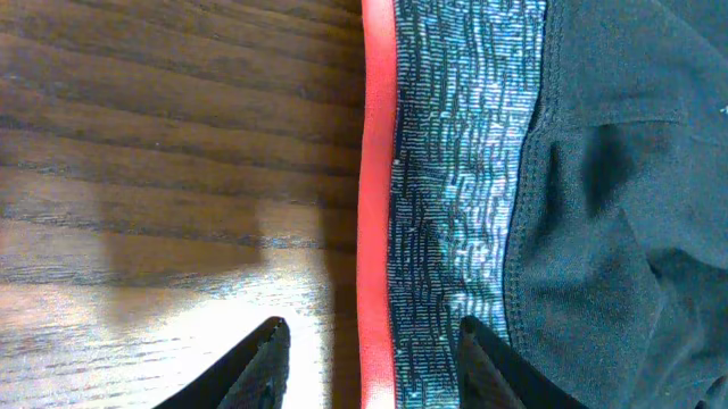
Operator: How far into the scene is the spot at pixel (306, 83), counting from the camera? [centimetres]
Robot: 11.5 centimetres, roughly.
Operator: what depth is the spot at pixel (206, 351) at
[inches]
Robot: The spot at pixel (206, 351) sits about 4.5 inches away.
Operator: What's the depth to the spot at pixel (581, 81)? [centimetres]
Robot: Maybe 14.1 centimetres.
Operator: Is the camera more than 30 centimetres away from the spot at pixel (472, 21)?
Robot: no
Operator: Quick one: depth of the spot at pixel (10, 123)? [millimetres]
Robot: Its depth is about 90 millimetres.
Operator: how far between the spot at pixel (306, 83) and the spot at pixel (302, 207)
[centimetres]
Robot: Looks like 3.9 centimetres.
